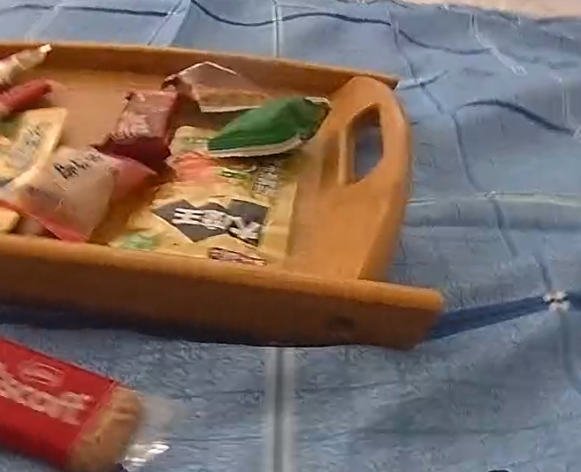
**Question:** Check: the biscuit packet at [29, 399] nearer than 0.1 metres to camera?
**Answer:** No

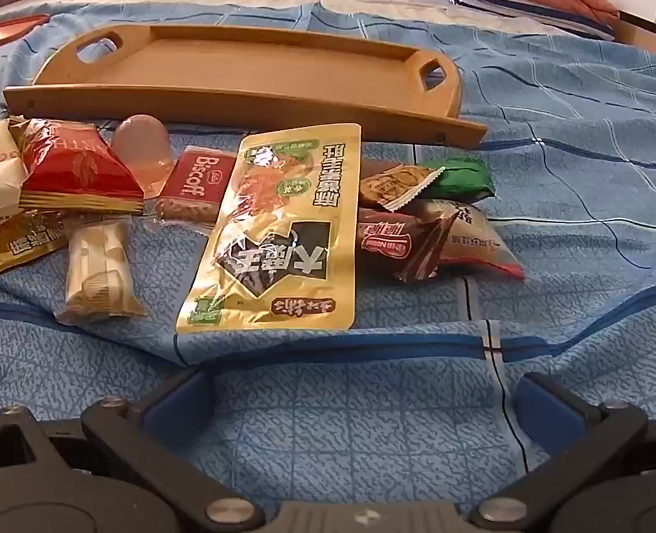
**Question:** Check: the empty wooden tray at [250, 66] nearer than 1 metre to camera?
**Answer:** Yes

